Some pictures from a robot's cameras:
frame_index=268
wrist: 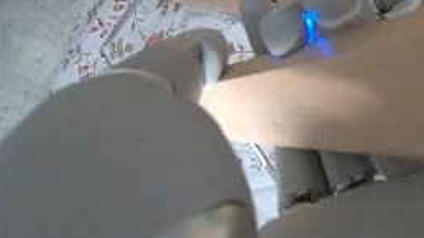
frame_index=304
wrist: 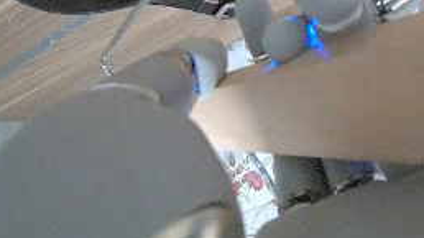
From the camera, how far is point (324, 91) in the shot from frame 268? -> 9.0 centimetres
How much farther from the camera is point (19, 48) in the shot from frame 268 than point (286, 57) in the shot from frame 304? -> 88.5 centimetres
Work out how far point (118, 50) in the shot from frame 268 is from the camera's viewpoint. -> 90.2 centimetres
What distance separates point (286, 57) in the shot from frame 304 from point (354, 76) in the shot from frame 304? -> 2.9 centimetres
